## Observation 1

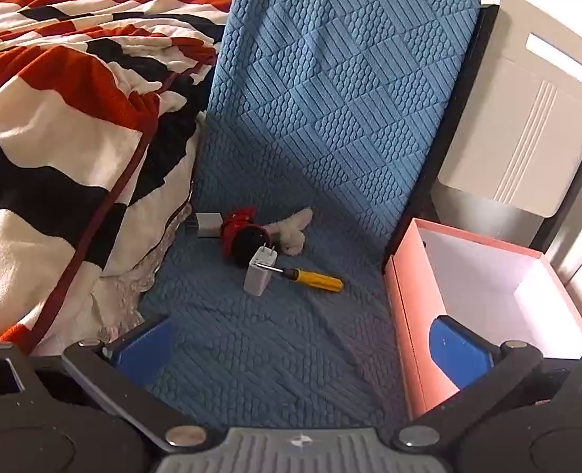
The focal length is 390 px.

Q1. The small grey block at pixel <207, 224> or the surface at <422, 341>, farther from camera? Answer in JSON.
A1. {"value": "small grey block at pixel <207, 224>"}

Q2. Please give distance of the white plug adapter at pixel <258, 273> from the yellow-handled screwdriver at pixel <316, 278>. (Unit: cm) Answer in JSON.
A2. {"value_cm": 9.5}

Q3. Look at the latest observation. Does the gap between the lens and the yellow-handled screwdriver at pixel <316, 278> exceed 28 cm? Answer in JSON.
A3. {"value": true}

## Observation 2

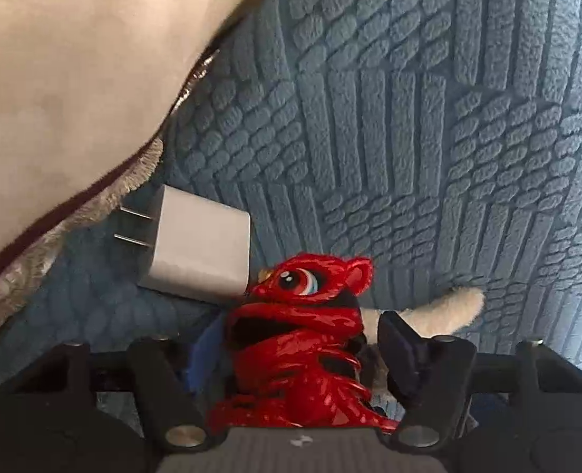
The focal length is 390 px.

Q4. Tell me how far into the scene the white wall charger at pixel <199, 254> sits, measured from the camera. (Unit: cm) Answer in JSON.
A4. {"value_cm": 16.0}

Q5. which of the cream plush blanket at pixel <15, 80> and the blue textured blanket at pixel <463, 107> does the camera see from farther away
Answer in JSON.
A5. {"value": "blue textured blanket"}

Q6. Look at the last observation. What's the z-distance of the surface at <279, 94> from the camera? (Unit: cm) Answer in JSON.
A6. {"value_cm": 14.3}

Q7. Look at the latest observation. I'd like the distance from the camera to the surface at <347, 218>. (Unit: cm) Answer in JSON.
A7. {"value_cm": 19.6}

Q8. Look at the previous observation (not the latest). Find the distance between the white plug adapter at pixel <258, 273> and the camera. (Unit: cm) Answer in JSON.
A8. {"value_cm": 56.9}

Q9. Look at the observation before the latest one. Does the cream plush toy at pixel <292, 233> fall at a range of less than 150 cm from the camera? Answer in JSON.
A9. {"value": true}

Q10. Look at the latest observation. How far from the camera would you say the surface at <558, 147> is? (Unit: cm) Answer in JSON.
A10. {"value_cm": 13.4}

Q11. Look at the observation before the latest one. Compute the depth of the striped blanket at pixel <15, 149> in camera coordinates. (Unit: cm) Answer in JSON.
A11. {"value_cm": 33.9}

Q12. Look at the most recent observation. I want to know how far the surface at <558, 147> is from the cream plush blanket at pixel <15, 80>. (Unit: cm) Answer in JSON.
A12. {"value_cm": 17.5}

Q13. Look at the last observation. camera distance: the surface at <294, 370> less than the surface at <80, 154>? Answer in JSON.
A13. {"value": false}

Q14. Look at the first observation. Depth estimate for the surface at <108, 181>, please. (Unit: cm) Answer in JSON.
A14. {"value_cm": 40.1}

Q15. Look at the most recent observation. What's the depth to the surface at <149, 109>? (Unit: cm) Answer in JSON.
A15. {"value_cm": 10.6}

